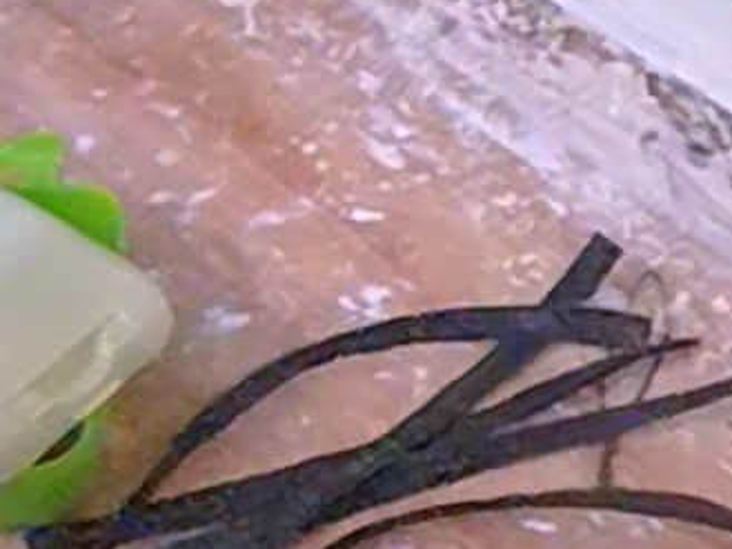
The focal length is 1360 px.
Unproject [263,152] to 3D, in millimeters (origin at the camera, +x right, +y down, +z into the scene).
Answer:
(-52, -62, 694)

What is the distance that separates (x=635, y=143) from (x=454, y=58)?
11.4cm

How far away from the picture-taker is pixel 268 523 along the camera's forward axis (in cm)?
53.2

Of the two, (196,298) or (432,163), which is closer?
(196,298)

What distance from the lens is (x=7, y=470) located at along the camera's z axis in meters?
0.492

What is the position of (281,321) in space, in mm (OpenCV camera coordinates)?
(-38, 21, 611)

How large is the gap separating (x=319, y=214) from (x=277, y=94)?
95 mm

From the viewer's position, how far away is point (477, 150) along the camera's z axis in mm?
709

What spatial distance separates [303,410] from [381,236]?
11.3cm

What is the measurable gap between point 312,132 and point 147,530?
0.856 ft

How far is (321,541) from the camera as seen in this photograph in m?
0.528

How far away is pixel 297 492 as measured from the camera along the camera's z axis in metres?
0.545

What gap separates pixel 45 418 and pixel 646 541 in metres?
0.240

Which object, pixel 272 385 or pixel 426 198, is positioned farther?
pixel 426 198

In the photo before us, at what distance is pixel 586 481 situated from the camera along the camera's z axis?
558mm

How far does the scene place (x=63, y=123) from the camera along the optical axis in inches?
27.74

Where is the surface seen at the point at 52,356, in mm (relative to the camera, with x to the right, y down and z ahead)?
(-116, 31, 505)

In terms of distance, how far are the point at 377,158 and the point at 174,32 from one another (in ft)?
0.491

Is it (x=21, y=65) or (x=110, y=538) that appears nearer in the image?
(x=110, y=538)

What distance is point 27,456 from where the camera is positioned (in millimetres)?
494

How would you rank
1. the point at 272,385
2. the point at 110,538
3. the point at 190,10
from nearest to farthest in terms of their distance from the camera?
the point at 110,538, the point at 272,385, the point at 190,10

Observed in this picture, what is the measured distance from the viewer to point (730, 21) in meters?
0.739

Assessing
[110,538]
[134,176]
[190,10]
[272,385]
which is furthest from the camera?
[190,10]
